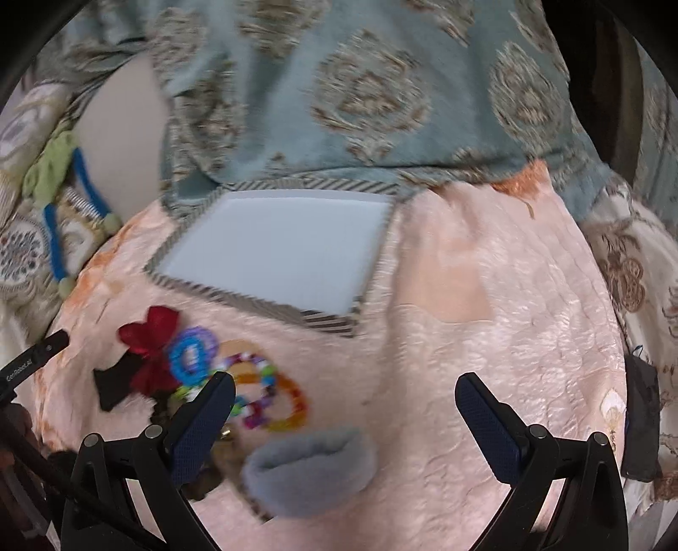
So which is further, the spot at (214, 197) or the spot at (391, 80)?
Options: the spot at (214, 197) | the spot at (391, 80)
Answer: the spot at (214, 197)
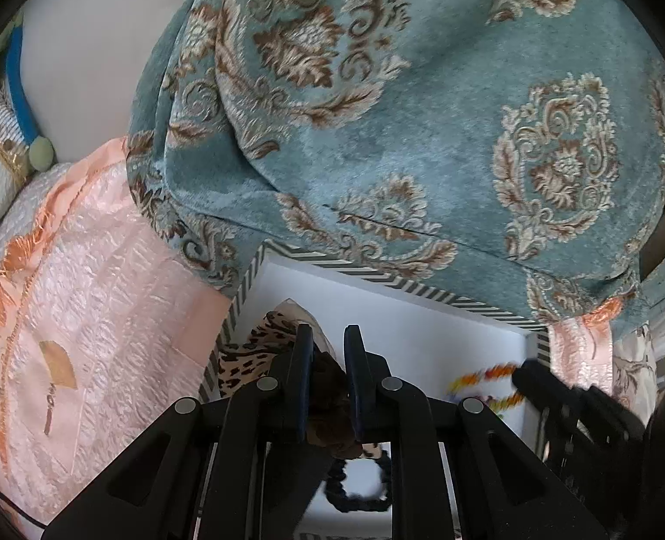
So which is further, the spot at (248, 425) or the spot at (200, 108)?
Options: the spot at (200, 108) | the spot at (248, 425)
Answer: the spot at (200, 108)
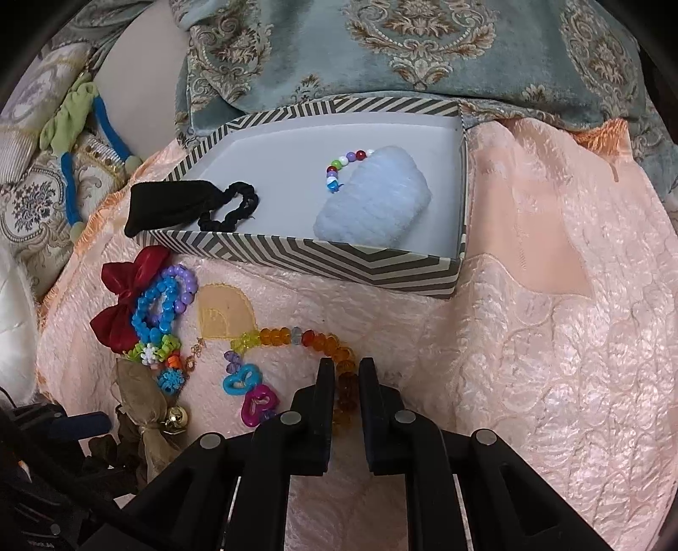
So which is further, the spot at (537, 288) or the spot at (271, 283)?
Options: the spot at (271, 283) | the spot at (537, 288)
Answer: the spot at (271, 283)
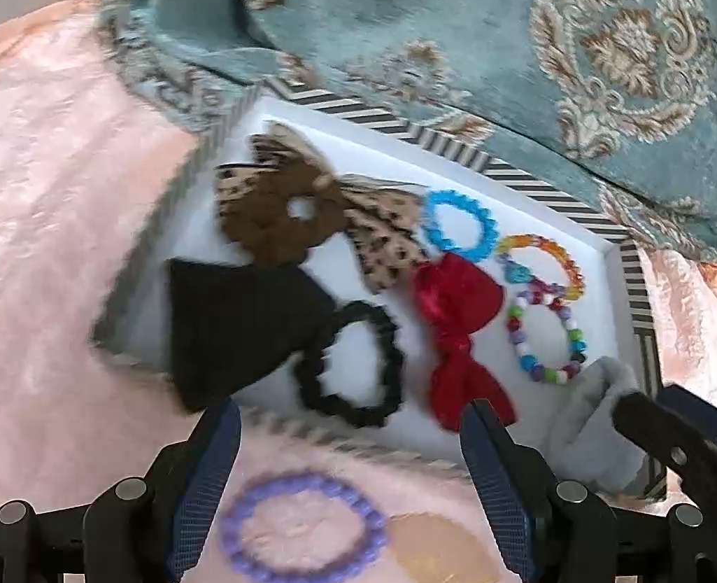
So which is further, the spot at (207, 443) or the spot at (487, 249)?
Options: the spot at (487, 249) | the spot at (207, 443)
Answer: the spot at (487, 249)
